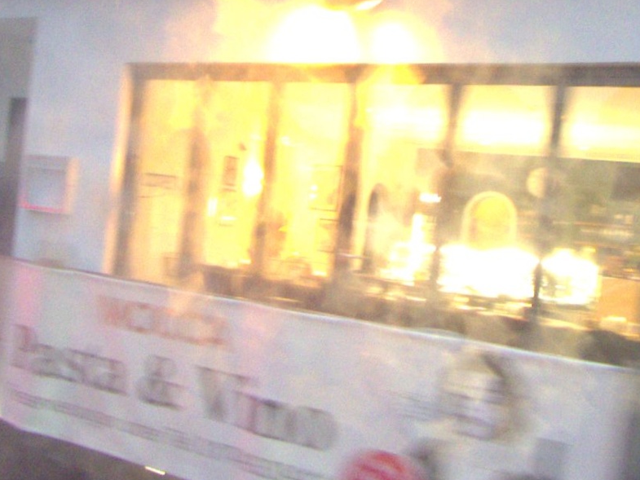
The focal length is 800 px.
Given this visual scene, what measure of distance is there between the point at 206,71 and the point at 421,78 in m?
1.82

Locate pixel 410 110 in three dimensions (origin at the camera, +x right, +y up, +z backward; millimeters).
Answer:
(1137, 1583, -10309)

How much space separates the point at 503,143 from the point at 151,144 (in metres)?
6.56

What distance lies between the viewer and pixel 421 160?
1388 cm

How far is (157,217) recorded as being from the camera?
8669mm

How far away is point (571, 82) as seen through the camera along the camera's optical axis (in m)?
5.14

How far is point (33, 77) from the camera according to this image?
28.8 ft

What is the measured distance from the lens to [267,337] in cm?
329

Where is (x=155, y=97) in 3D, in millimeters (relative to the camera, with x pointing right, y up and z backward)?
(-1440, 1194, -7002)

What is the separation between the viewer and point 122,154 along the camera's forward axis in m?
6.81

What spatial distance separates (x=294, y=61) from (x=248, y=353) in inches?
125

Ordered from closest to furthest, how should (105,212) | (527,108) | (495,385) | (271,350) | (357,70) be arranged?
(495,385), (271,350), (357,70), (105,212), (527,108)

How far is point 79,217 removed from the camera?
22.7ft

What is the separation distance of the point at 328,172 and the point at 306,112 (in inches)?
100

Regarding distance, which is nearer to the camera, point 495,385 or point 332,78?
point 495,385

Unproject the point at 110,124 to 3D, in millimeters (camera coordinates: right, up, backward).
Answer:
(-1784, 947, -6806)

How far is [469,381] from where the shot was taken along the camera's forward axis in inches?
113

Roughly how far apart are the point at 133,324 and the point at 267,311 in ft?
2.42

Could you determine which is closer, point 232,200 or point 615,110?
point 615,110

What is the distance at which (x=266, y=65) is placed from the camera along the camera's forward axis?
20.1 ft

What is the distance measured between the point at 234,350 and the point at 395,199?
35.5 ft

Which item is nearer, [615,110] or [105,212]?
[105,212]

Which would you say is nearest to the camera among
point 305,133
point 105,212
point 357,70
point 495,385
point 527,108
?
point 495,385
